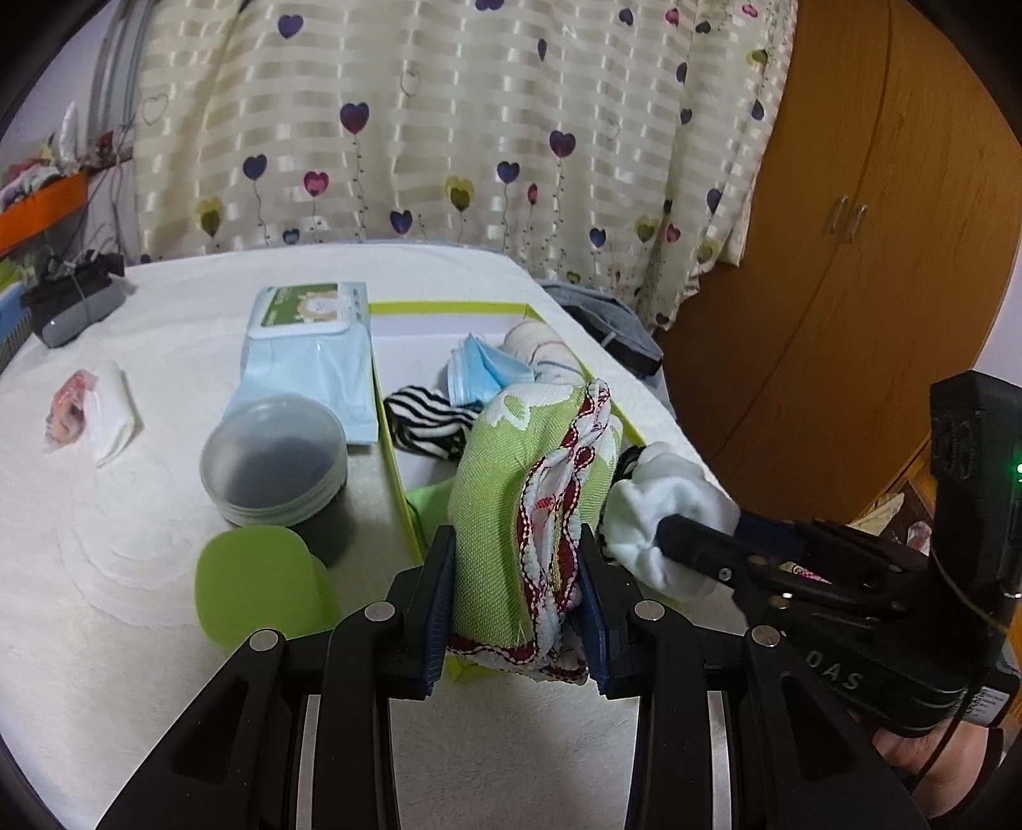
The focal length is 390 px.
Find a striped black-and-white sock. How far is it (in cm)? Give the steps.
Position in the image: (425, 419)
Opposite edges: (418, 454), (436, 391)
Size in pixels = √((436 - 418)² + (454 - 391)²) = 66 px
Real size ≈ 4.0 cm
Distance from the camera = focal length · real size / size in pixels = 390 · 4.0 / 66 = 23.6 cm
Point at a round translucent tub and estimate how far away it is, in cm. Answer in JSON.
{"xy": [275, 457], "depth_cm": 14.7}
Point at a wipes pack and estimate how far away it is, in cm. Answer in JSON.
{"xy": [313, 358], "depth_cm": 19.3}
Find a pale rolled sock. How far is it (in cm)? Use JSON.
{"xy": [543, 345], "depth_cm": 27.6}
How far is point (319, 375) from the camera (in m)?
0.194
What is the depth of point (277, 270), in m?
0.389
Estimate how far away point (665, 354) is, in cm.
107.9
